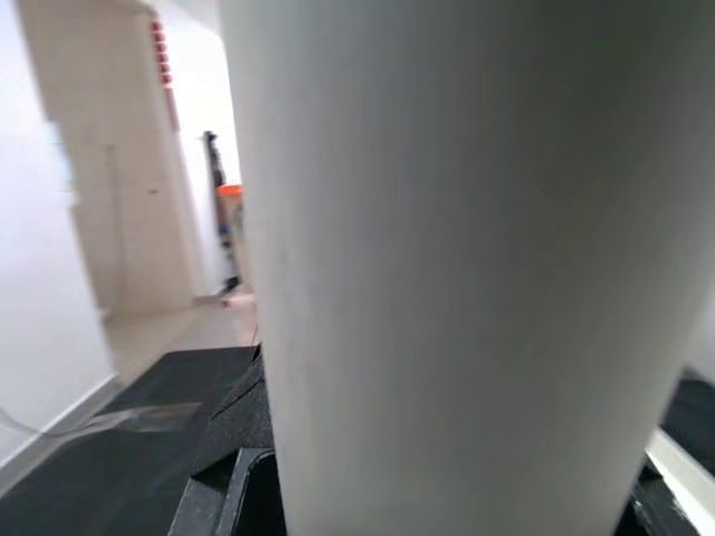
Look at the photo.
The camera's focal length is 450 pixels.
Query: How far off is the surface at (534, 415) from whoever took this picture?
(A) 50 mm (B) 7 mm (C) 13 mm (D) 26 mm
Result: (A) 50 mm
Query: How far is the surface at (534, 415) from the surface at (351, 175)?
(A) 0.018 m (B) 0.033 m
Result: (B) 0.033 m
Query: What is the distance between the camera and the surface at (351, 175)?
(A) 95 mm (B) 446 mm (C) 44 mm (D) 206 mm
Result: (C) 44 mm
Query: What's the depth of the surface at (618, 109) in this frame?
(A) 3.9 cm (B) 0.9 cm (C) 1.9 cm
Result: (A) 3.9 cm
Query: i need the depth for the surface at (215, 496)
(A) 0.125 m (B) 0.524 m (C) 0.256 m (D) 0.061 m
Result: (D) 0.061 m
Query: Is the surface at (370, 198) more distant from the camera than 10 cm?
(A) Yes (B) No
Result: (B) No
